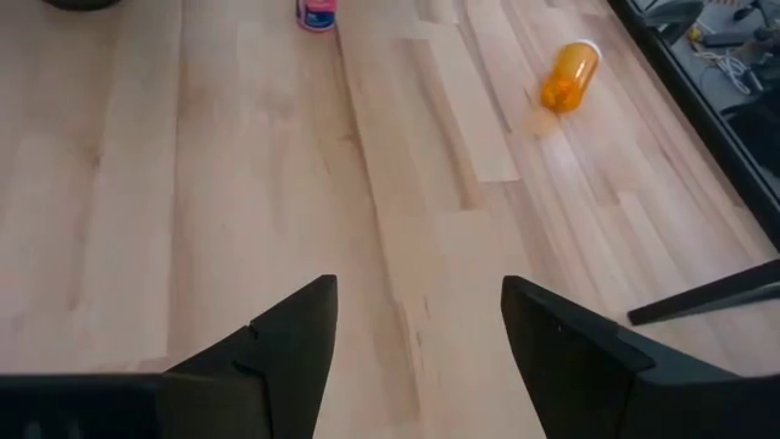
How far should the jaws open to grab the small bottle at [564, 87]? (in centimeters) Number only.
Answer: 3.8
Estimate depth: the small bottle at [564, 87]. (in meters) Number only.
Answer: 0.384
